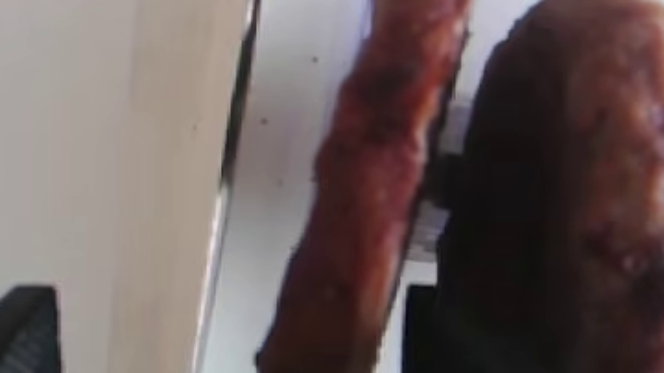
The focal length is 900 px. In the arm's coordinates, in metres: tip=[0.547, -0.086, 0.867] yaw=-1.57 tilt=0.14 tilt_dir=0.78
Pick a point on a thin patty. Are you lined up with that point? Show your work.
Thin patty: at (360, 218)
Going straight down, the gripper lands at: (264, 178)
Gap right in the picture ≈ 0.016 m
Gap up in the picture ≈ 0.022 m (measured parallel to the ground, though from here the point appears below the landing spot)
Picture right, in the arm's axes = (cos(yaw), sin(yaw)) = (cos(-1.57), sin(-1.57)) = (0.001, -1.000)
Picture up, in the arm's axes = (-sin(yaw), cos(yaw)) = (1.000, 0.001)
Move = gap right × picture right + gap up × picture up = 0.016 × (0.001, -1.000) + 0.022 × (1.000, 0.001) = (0.022, -0.016) m
Goal = tip + move = (0.547, -0.086) + (0.022, -0.016) = (0.569, -0.102) m
Distance to move = √(0.022² + (-0.016)²) = 0.027 m
Lined up (within 0.02 m)? 0.027 ≥ 0.02, so no
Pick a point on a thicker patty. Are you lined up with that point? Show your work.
Thicker patty: at (596, 207)
Going straight down, the gripper lands at: (264, 178)
Gap right in the picture ≈ 0.043 m
Gap up in the picture ≈ 0.025 m (measured parallel to the ground, though from here the point appears below the landing spot)
Picture right, in the arm's axes = (cos(yaw), sin(yaw)) = (cos(-1.57), sin(-1.57)) = (0.001, -1.000)
Picture up, in the arm's axes = (-sin(yaw), cos(yaw)) = (1.000, 0.001)
Move = gap right × picture right + gap up × picture up = 0.043 × (0.001, -1.000) + 0.025 × (1.000, 0.001) = (0.025, -0.043) m
Goal = tip + move = (0.547, -0.086) + (0.025, -0.043) = (0.572, -0.129) m
Distance to move = √(0.025² + (-0.043)²) = 0.050 m
Lined up (within 0.02 m)? 0.050 ≥ 0.02, so no
